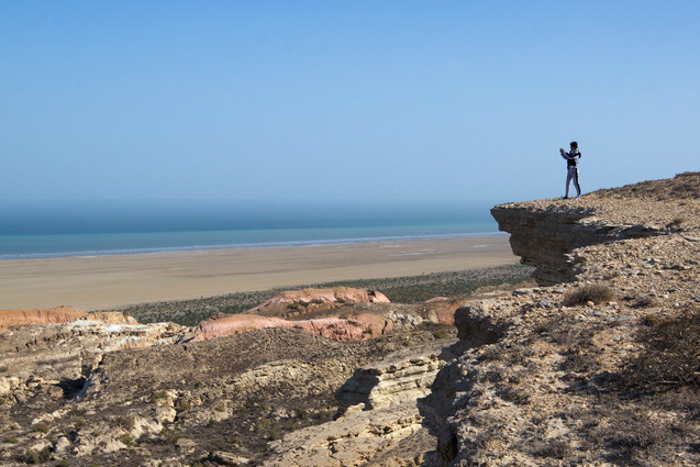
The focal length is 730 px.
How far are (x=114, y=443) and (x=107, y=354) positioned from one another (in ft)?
18.6

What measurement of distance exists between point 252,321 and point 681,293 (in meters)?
14.8

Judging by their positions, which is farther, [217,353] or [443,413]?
[217,353]

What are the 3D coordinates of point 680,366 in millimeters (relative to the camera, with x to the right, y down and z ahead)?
(3168, 1279, 7192)

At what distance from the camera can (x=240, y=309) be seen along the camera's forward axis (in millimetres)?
38964

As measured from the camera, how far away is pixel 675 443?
6065 mm

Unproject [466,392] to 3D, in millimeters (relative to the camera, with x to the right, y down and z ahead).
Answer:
(1151, 1582, 7322)

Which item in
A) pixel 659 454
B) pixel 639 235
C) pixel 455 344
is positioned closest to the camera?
pixel 659 454

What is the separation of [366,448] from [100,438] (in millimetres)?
5870

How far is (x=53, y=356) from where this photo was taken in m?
19.8

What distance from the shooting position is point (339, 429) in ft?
43.4

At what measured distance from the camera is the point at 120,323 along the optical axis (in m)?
22.7

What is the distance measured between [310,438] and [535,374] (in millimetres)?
6423

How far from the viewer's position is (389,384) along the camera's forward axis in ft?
51.3

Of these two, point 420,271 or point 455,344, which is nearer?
point 455,344

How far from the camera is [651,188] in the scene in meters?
20.6

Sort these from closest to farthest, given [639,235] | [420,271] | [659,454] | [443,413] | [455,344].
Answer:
[659,454] < [443,413] < [455,344] < [639,235] < [420,271]

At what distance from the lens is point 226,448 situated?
14972 millimetres

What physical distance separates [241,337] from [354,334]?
13.0 ft

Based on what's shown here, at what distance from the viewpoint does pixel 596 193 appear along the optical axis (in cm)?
2117

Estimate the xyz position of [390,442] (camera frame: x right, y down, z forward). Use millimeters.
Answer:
(697, 3606, 12665)

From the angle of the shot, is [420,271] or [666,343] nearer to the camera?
[666,343]

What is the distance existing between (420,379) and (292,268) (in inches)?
1956
